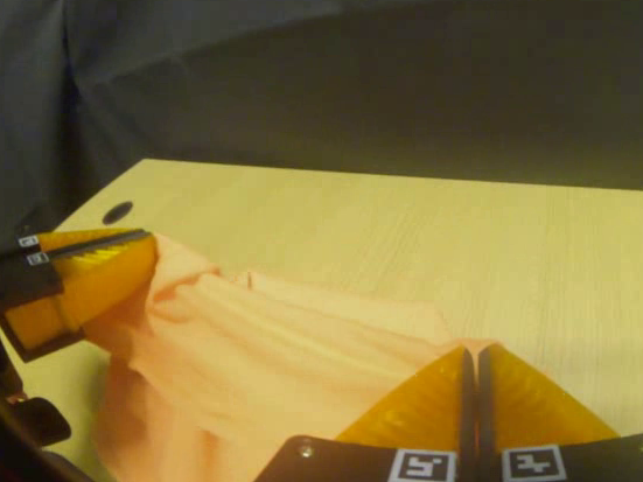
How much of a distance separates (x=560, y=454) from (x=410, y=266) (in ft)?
0.63

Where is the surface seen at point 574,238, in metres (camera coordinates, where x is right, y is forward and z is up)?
(0.168, 0.210, -0.003)

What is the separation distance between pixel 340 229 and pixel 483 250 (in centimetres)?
11.7

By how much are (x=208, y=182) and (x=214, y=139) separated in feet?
0.24

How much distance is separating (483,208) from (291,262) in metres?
0.16

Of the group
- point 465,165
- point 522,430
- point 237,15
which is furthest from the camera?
point 237,15

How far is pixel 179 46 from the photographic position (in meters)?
0.41

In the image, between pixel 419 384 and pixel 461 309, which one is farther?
pixel 461 309

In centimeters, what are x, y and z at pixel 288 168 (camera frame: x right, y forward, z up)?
(-4.0, 42.6, 9.1)

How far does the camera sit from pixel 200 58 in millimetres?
404

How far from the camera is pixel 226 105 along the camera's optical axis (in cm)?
42.2

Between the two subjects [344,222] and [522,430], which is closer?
[522,430]

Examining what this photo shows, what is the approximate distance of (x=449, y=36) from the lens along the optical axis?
0.24 m

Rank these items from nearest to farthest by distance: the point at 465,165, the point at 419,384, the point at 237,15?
the point at 419,384 < the point at 465,165 < the point at 237,15

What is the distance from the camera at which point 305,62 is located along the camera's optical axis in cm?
32.5

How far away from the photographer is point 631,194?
21.9cm

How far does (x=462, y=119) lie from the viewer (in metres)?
0.28

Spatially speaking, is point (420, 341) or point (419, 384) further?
point (420, 341)

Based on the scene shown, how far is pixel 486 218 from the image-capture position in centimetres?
25.6

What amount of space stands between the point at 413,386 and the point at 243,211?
0.934 ft

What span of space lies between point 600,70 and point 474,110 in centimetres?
11.0

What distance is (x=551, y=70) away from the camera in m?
0.21

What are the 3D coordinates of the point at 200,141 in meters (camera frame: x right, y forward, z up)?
(-0.180, 0.492, 0.142)
